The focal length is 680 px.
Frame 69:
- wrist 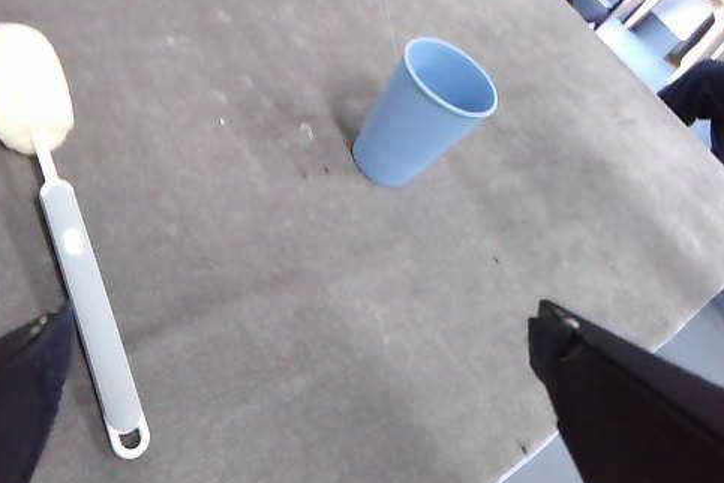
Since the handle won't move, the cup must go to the left in the image to meet it.
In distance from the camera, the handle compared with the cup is closer.
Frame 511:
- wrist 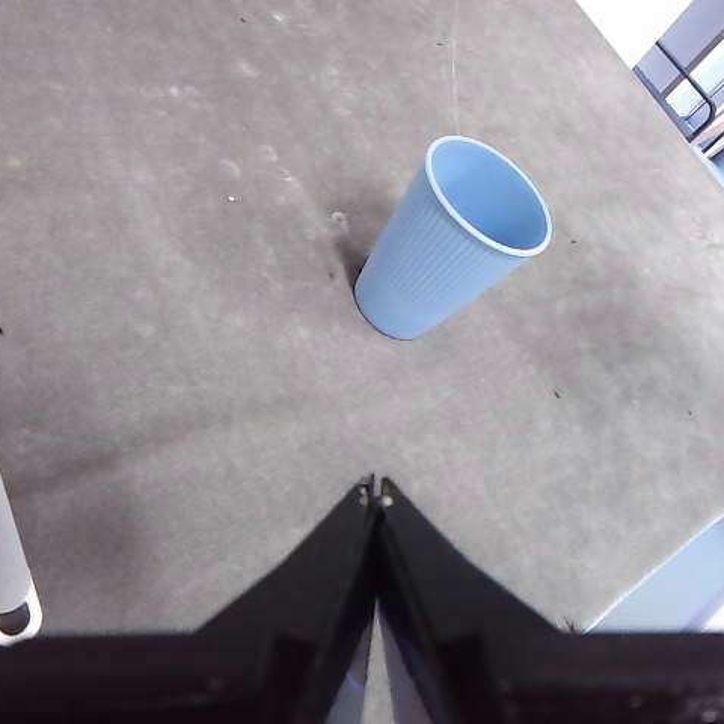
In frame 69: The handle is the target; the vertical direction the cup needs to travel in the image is down.
